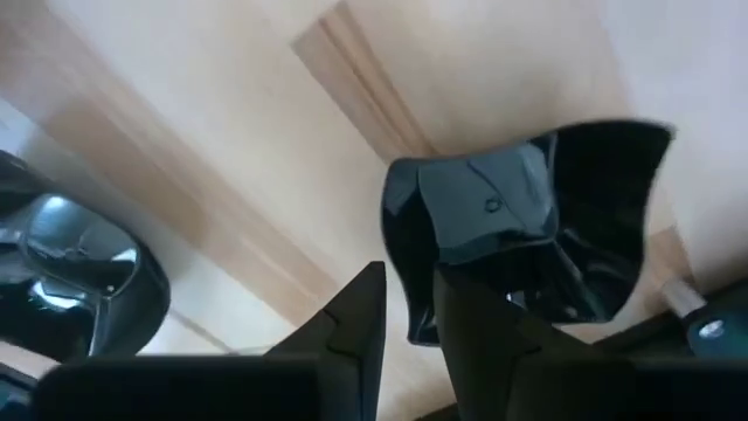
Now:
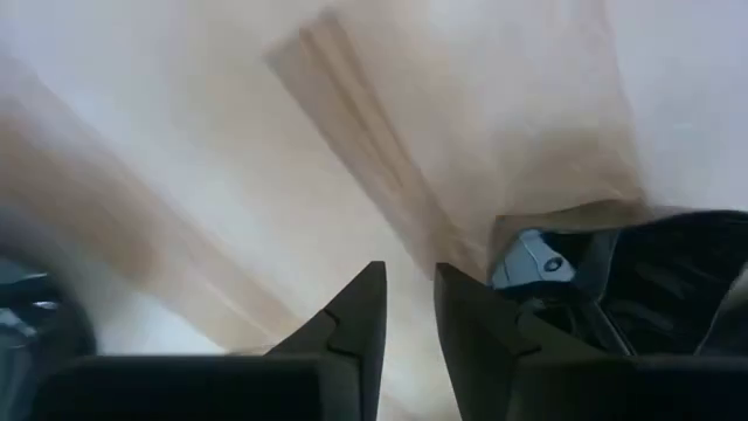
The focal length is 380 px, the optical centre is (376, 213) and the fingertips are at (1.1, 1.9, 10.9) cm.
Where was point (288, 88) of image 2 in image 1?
[310, 69]
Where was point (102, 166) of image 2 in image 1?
[165, 142]
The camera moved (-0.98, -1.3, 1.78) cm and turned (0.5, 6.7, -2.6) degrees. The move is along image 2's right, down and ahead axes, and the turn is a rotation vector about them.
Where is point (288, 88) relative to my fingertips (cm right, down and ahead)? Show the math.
Match in image 1: (310, 69)
Lens distortion: small
Without the rotation = (310, 69) rotated by (-0.5, -6.7, 2.6) degrees = (270, 65)
Shift in y = 65 - 88 = -23 px
Pixels from centre = 65 - 213 = -148 px
Depth = (focal length * move down - pixels from centre * move ahead) / shift = (380 * (-1.3) - (-148) * 1.78) / (-23) = (-494 - (-263.44)) / (-23) = -230.56 / (-23) = 10.0 cm
Right of the camera = (x - centre x) * depth / focal length = (288 - 376) * 10.0 / 380 = -2.3 cm
Down from the camera = (y - centre y) * depth / focal length = (88 - 213) * 10.0 / 380 = -3.3 cm
From the fingertips = (right, down, depth) - fingertips = (-2.3, -3.3, 10.0) - (1.1, 1.9, 10.9) = (-3.4, -5.2, -0.9) cm
Between the fingers? no
